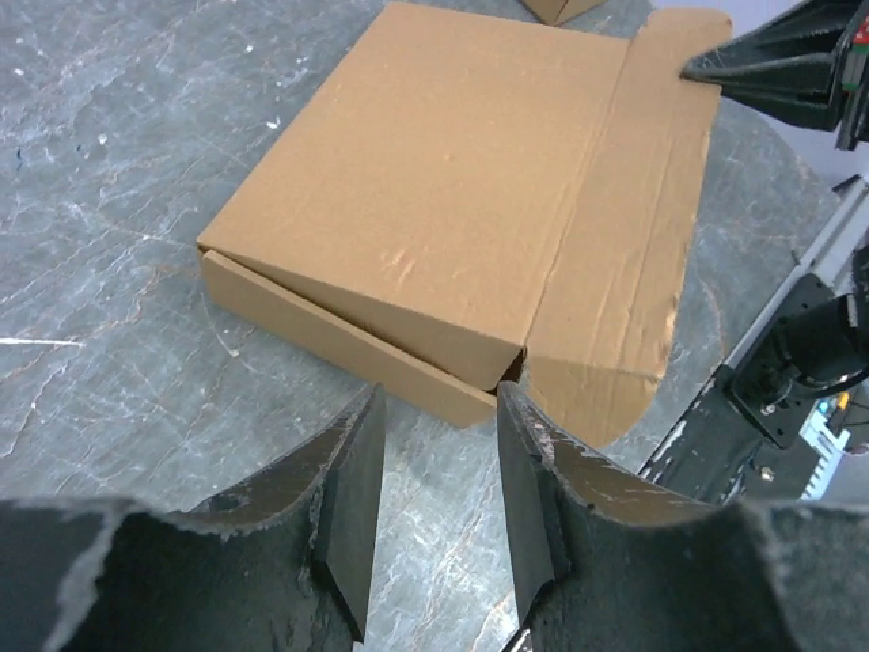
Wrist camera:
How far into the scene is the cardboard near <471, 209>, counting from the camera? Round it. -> 28 cm
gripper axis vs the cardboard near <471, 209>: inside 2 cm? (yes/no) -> No
